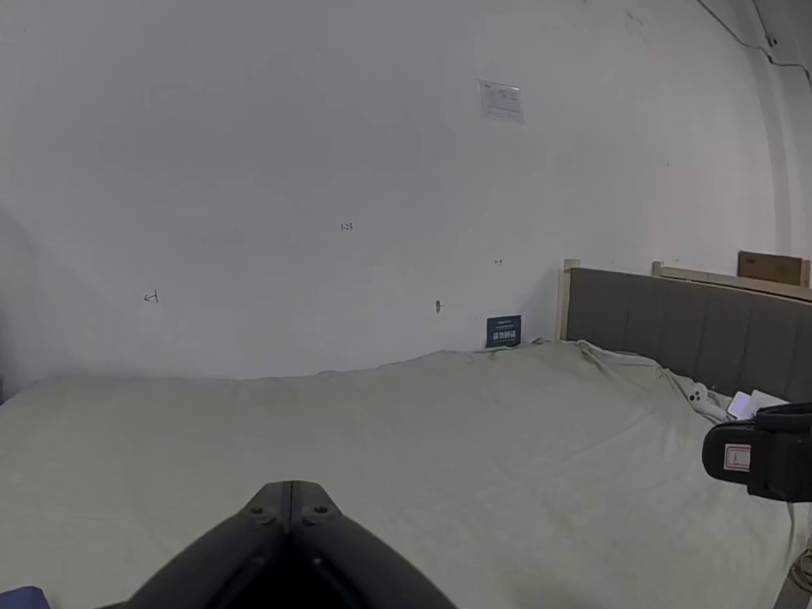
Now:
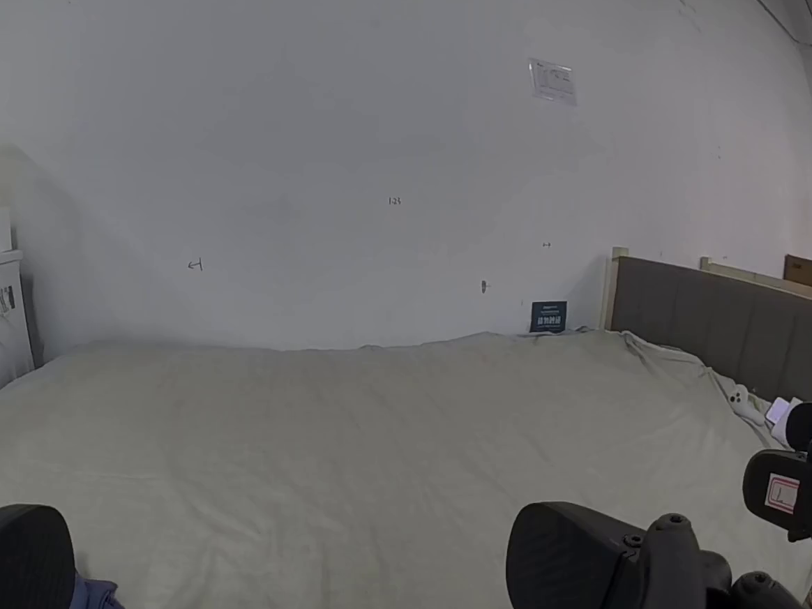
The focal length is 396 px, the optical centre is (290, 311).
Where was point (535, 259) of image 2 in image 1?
[487, 276]
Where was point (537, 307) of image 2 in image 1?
[492, 322]
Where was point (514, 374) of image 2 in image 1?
[472, 390]
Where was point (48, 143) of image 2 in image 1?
[2, 175]
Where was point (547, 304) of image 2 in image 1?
[502, 319]
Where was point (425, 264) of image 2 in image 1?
[379, 287]
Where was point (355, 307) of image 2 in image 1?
[311, 333]
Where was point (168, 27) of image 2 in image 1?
[121, 57]
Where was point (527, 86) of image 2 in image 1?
[474, 108]
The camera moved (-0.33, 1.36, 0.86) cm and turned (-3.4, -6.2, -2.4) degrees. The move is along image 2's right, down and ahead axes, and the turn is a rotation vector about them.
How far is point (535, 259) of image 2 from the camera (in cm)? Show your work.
Same point in image 1: (487, 276)
Lens distortion: too large to triangulate
Depth ≈ 126.1 cm
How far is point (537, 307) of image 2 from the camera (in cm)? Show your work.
Same point in image 1: (492, 322)
Lens distortion: too large to triangulate
Depth ≈ 129.6 cm
